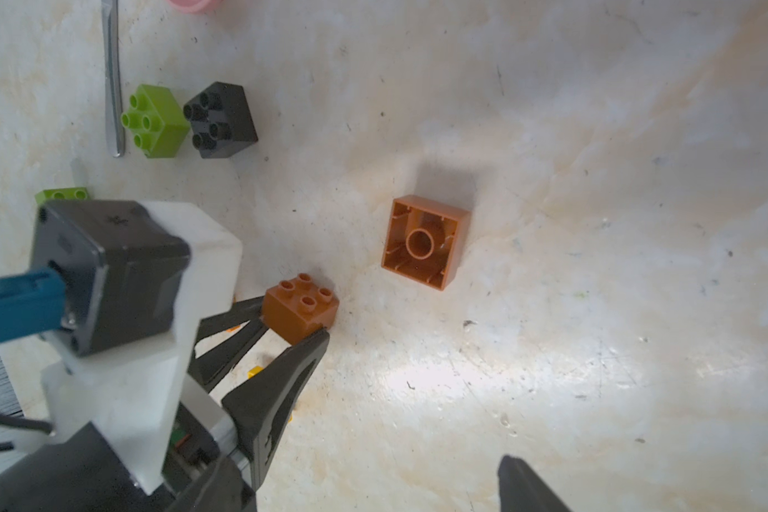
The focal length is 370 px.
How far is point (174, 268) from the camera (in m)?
0.099
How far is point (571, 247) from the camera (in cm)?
15.4
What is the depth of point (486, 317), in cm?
17.9
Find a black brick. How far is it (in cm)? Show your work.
Location: (222, 119)
Opposite edges: (191, 129), (250, 111)
Span in the image = sqrt((250 - 191)^2 + (129 - 111)^2) = 62 px
True span ≈ 3.7 cm
Distance = focal length * true span / span in the image = 370 * 3.7 / 62 = 22.1 cm
